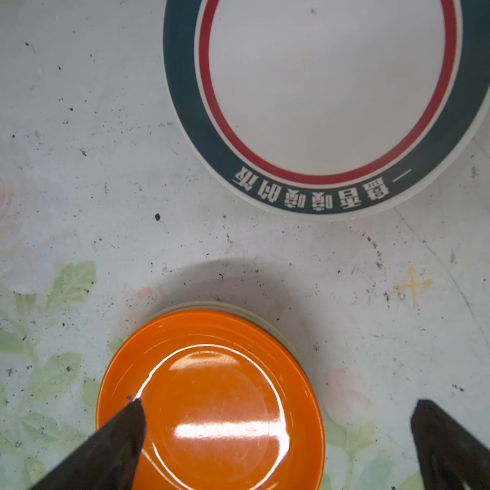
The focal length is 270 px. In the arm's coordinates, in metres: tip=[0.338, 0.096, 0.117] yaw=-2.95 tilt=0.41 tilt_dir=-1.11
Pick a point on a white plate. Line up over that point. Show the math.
White plate: pixel (331, 84)
Spot straight below the gripper: (293, 321)
Offset right in the image ≈ 0.024 m
Offset up in the image ≈ 0.140 m
Image right, in the arm's axes = (cos(yaw), sin(yaw)) = (cos(-2.95), sin(-2.95)) = (-0.982, -0.190)
Image up, in the arm's axes = (-sin(yaw), cos(yaw)) = (0.190, -0.982)
Move = offset right × image right + offset up × image up = 0.024 × (-0.982, -0.190) + 0.140 × (0.190, -0.982) = (0.003, -0.142) m
New position = tip + move = (0.338, 0.096) + (0.003, -0.142) = (0.341, -0.046) m
Distance to move = √(0.003² + (-0.142)²) = 0.142 m
Lined up to begin with (within 0.02 m)? 0.142 ≥ 0.02, so no
